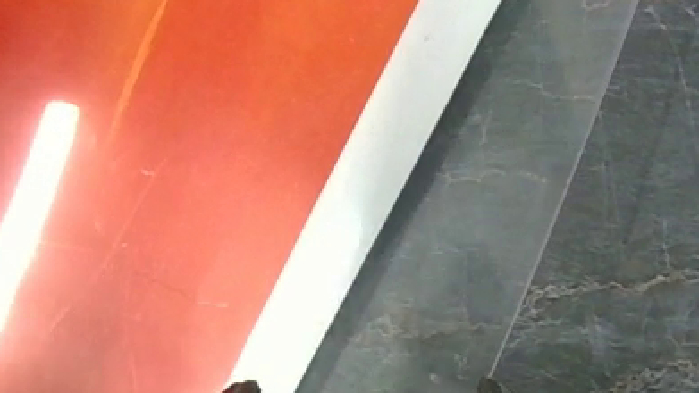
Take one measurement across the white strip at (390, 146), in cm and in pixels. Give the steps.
Actual size ≈ 1.6 cm
Endpoints: (355, 128), (417, 160)
Size in pixels = √((417 - 355)² + (160 - 128)²) = 70 px
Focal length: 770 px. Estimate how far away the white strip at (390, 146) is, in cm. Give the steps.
Depth = focal length × actual size / size in pixels = 770 × 1.6 / 70 = 17.6 cm
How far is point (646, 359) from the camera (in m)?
0.17
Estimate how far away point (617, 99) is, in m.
0.16
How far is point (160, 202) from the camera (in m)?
0.19
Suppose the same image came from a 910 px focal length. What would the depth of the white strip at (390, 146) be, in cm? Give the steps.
Depth = focal length × actual size / size in pixels = 910 × 1.6 / 70 = 20.8 cm
